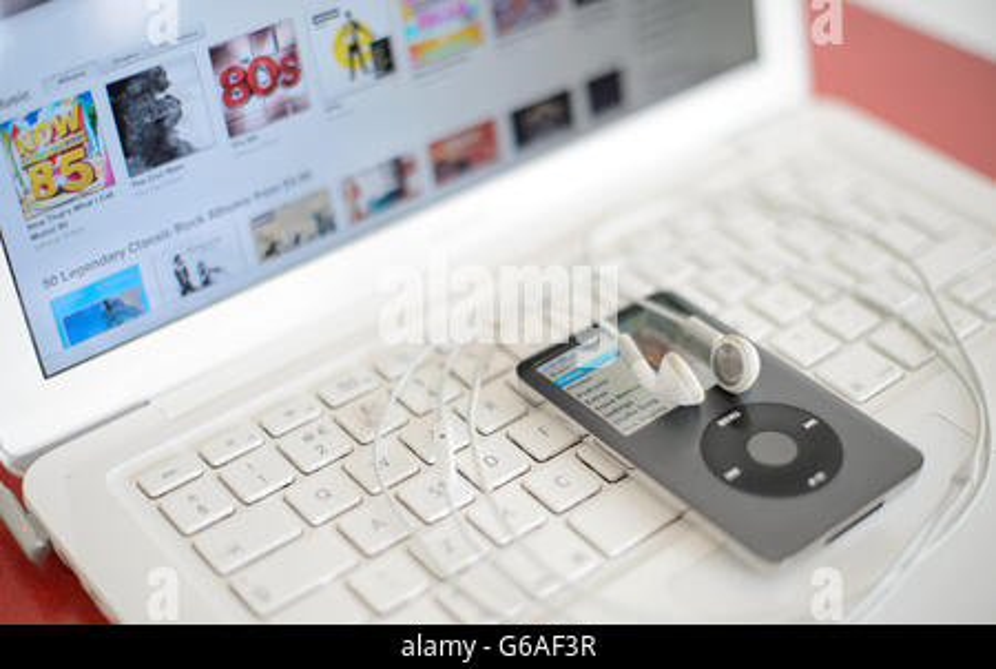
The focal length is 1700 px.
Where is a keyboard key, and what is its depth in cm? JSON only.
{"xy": [293, 572], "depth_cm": 37.9}
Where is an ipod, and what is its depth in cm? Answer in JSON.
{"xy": [731, 439], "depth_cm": 39.4}
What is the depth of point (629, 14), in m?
0.467
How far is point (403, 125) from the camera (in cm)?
43.9
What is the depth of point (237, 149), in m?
0.415
